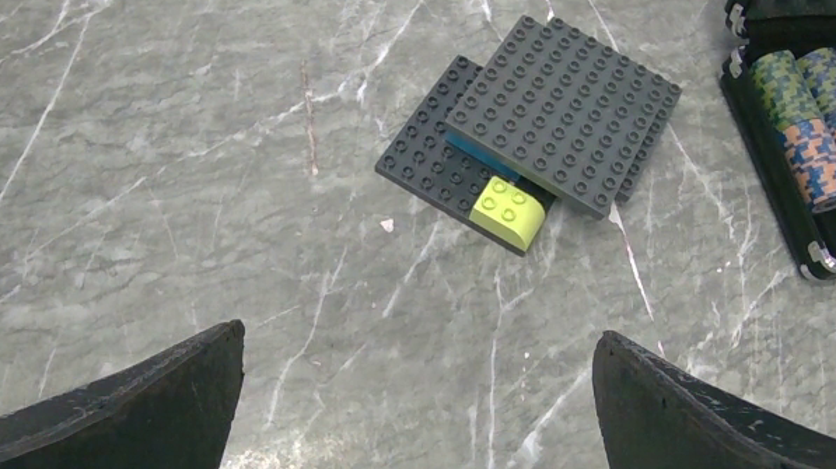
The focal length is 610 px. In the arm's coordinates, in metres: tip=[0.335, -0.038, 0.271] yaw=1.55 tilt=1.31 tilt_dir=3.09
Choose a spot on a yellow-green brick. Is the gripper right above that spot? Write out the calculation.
Yellow-green brick: at (510, 214)
Where the gripper would land: (373, 459)
Gap right in the image ≈ 0.084 m
Gap up in the image ≈ 0.163 m
Image right, in the arm's axes = (cos(yaw), sin(yaw)) = (cos(1.55), sin(1.55)) = (0.021, 1.000)
Image up, in the arm's axes = (-sin(yaw), cos(yaw)) = (-1.000, 0.021)
Move = gap right × image right + gap up × image up = 0.084 × (0.021, 1.000) + 0.163 × (-1.000, 0.021) = (-0.161, 0.087) m
New position = tip + move = (0.335, -0.038) + (-0.161, 0.087) = (0.174, 0.049) m
Length of the move = √((-0.161)² + 0.087²) = 0.183 m
Lined up (within 0.02 m)? 0.183 ≥ 0.02, so no
